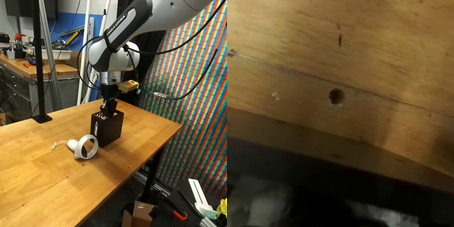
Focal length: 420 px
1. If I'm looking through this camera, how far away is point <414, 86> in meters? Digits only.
0.281
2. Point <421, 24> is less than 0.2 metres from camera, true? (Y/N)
N
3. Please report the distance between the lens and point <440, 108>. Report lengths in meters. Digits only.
0.288
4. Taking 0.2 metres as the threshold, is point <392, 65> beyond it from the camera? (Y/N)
Y
